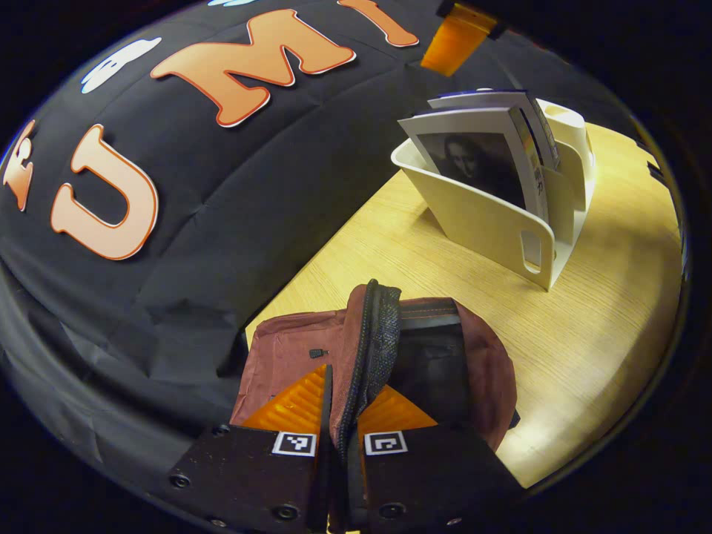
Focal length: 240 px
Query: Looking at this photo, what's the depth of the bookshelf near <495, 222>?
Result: approximately 244 millimetres
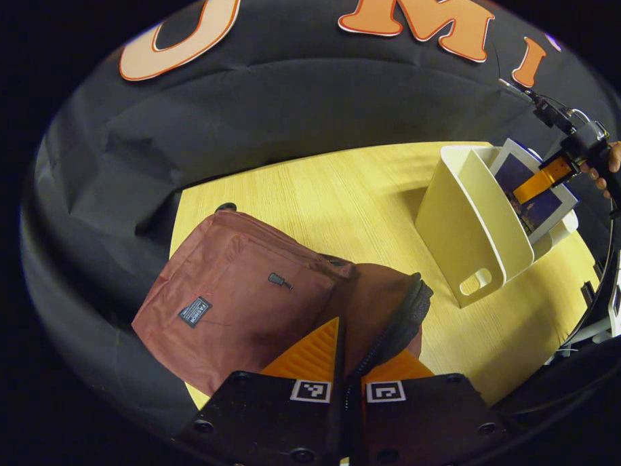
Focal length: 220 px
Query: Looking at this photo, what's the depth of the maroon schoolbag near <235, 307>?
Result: approximately 272 millimetres
